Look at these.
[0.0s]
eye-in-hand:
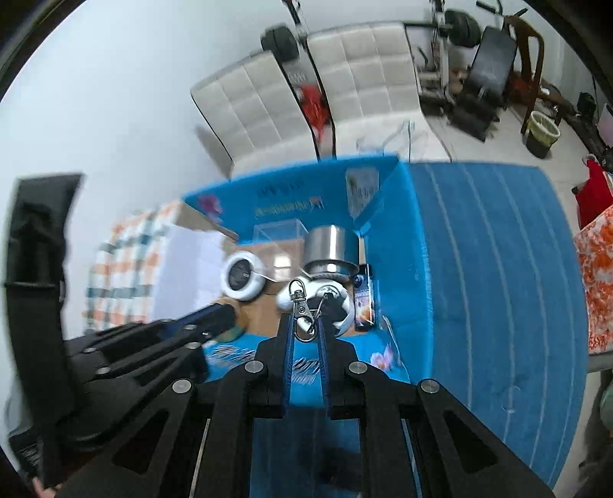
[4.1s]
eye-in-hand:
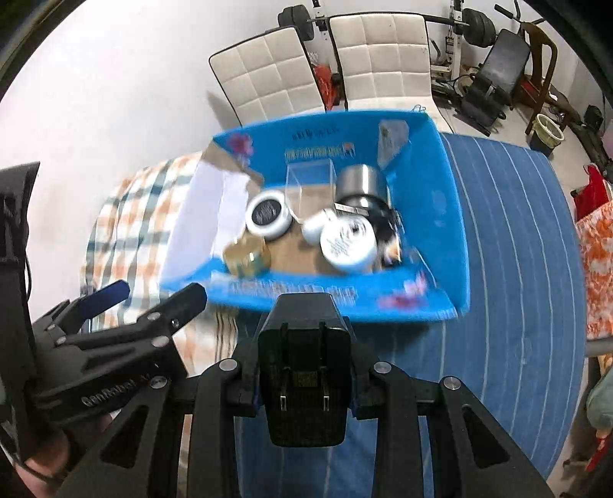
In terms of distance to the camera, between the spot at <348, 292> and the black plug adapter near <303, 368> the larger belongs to the spot at <348, 292>.
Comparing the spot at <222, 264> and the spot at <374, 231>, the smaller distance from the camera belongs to the spot at <374, 231>.
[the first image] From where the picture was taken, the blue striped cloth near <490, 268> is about 24.8 centimeters away.
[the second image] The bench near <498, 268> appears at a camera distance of 25.3 centimeters.
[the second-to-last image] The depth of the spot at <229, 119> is 82.5 centimeters.
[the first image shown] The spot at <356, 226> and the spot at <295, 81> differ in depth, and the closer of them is the spot at <356, 226>.
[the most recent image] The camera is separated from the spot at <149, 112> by 61.6 centimeters.
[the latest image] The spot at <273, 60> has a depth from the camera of 69.0 centimeters.
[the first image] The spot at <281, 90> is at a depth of 73.0 centimeters.
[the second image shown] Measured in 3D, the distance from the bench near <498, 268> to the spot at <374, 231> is 19.8 centimeters.
